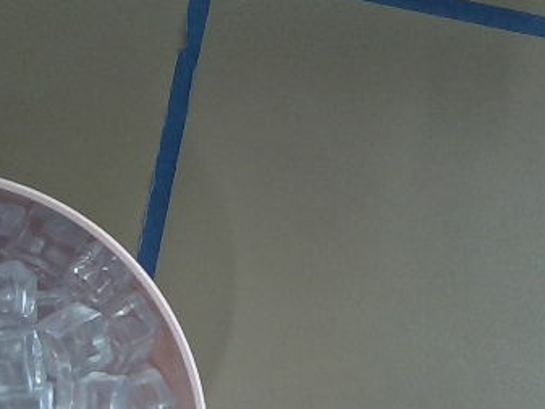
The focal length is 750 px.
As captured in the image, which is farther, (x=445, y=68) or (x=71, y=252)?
(x=445, y=68)

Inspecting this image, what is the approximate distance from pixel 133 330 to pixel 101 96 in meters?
0.122

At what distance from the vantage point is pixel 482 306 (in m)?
0.374

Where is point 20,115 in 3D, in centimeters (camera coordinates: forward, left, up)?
(35.6, 12.2, 4.3)

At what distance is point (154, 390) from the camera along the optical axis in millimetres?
312

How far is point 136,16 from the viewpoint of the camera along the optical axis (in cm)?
35.7

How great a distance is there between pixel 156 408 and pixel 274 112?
0.148 meters

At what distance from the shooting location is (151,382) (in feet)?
1.019

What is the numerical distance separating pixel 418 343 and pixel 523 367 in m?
0.054

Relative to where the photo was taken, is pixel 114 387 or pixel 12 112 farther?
pixel 12 112

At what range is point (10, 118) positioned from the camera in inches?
14.01

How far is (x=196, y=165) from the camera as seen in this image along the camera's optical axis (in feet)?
1.188

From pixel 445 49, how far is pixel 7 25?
0.696 feet

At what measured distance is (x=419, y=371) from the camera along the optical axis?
0.374m

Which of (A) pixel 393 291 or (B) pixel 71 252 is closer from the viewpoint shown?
(B) pixel 71 252

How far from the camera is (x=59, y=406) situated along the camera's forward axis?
30.4 centimetres

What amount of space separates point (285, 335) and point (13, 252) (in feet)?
0.454

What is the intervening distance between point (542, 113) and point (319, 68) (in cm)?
11.1

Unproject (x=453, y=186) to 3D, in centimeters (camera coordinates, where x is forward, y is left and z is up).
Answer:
(37.0, -8.8, 0.9)

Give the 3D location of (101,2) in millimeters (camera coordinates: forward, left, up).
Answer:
(355, 83, 97)

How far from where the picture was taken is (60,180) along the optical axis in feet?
1.178
